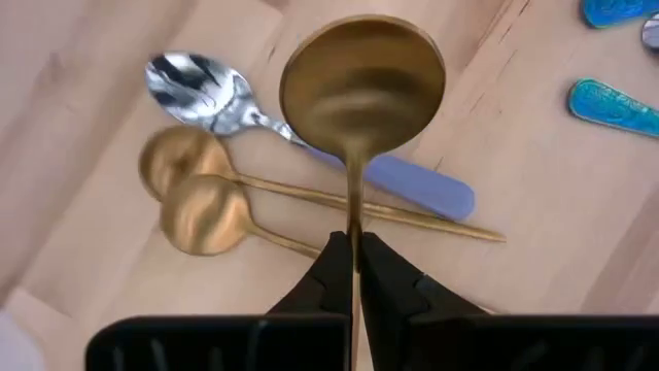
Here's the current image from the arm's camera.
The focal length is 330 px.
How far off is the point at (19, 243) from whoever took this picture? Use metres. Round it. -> 0.17 metres
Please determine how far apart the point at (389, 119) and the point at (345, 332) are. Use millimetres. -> 70 millimetres
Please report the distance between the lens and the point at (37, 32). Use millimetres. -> 171 millimetres
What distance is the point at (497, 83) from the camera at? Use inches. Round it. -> 7 inches
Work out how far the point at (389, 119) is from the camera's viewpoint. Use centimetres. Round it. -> 9 centimetres
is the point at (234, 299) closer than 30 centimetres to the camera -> Yes
